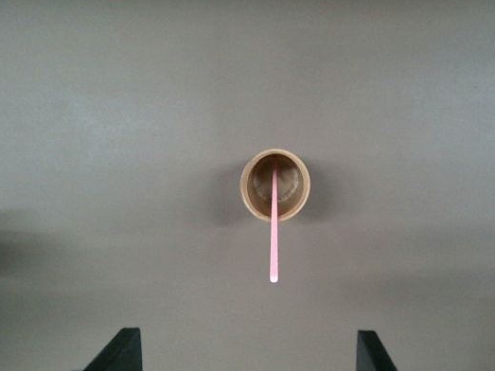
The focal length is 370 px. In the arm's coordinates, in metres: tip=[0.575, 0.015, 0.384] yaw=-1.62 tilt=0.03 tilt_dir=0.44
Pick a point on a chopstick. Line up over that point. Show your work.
Chopstick: at (274, 241)
Going straight down, the gripper lands at: (271, 222)
Gap right in the picture ≈ 0.008 m
Gap up in the picture ≈ 0.000 m
Picture right, in the arm's axes = (cos(yaw), sin(yaw)) = (cos(-1.62), sin(-1.62)) = (-0.049, -0.999)
Picture up, in the arm's axes = (-sin(yaw), cos(yaw)) = (0.999, -0.049)
Move = gap right × picture right + gap up × picture up = 0.008 × (-0.049, -0.999) + 0.000 × (0.999, -0.049) = (0.000, -0.008) m
Target = tip + move = (0.575, 0.015) + (0.000, -0.008) = (0.575, 0.007) m
Distance to move = √(0.000² + (-0.008)²) = 0.008 m
Already lined up (within 0.02 m)? 0.008 < 0.02, so yes
